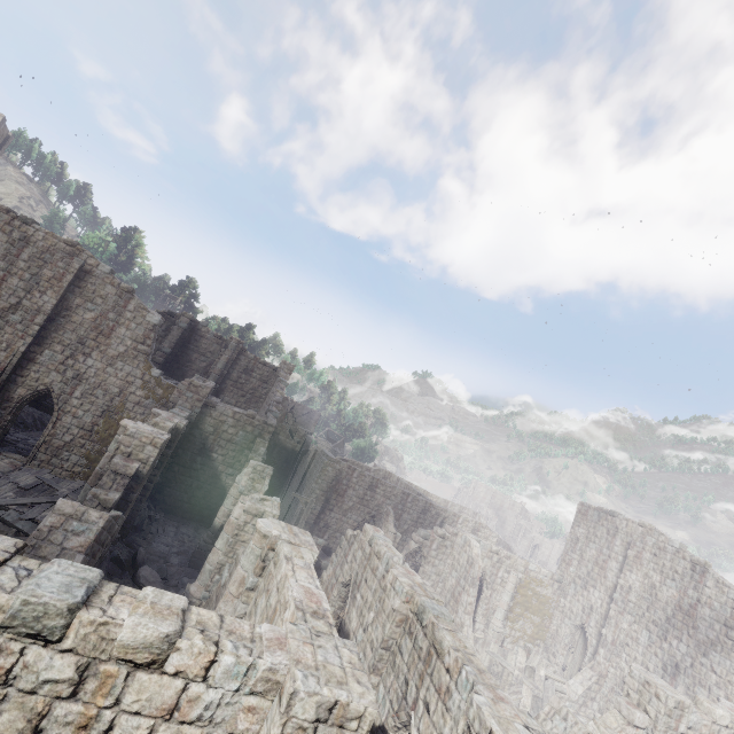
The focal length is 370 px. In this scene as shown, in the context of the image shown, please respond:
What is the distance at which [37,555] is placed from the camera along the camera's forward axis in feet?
30.0

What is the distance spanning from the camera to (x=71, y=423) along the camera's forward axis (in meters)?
20.8

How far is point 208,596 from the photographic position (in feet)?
44.0

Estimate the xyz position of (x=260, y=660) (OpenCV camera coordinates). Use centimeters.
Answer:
(-138, 381, 478)

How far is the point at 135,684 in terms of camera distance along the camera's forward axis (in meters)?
4.34

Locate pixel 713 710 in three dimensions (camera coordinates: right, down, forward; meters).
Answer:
(12.35, 12.23, 13.06)

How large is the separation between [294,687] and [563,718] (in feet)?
40.8

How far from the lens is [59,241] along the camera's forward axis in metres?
20.8

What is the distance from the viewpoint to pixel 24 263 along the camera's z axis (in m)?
20.3

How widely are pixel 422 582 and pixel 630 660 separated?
68.9 feet

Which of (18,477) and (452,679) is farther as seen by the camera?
(18,477)

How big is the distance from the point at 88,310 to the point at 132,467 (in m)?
13.7

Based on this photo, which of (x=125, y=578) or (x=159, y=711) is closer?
(x=159, y=711)

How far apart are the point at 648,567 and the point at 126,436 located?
30.4 m

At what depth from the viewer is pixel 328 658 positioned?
5.34 meters

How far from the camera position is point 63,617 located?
412cm

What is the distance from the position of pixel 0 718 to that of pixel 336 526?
83.1 feet

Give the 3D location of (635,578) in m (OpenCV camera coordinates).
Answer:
(17.31, 13.62, 23.62)

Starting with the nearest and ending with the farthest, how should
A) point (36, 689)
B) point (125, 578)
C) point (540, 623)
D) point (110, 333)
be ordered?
point (36, 689), point (125, 578), point (110, 333), point (540, 623)

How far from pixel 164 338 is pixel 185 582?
20.7 meters

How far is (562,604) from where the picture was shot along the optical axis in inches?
1088

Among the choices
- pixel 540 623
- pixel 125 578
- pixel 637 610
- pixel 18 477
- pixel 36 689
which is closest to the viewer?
pixel 36 689

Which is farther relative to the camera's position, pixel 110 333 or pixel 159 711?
pixel 110 333
